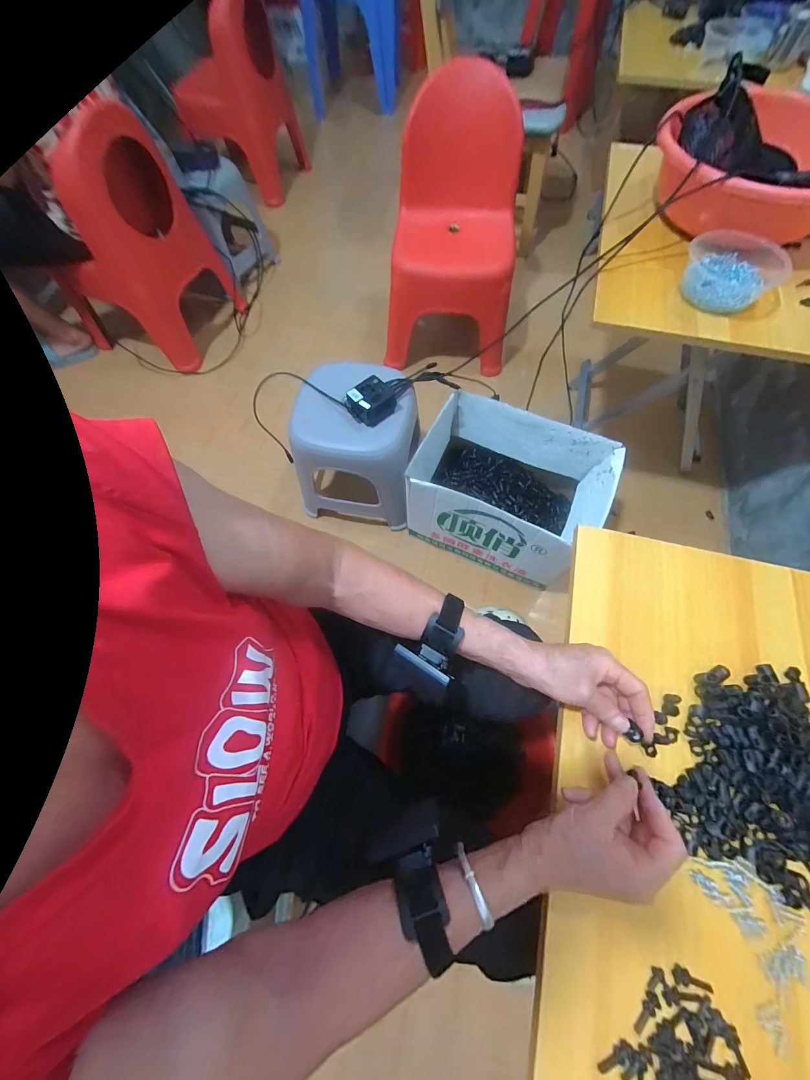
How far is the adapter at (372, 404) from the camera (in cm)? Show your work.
Opposite edges: (348, 411), (391, 381)
Physical span: about 11.2 cm
Span in the image = sqrt((391 - 348)^2 + (411 - 381)^2) = 52 px
Focal length: about 360 px
Depth = focal length * physical span / span in the image = 360 * 11.2 / 52 = 77.5 cm
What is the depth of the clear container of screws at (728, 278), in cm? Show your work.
Opposite edges: (683, 273), (790, 273)
Physical span: about 17.8 cm
Span in the image = 790 - 683 = 107 px
Depth = focal length * physical span / span in the image = 360 * 17.8 / 107 = 59.9 cm
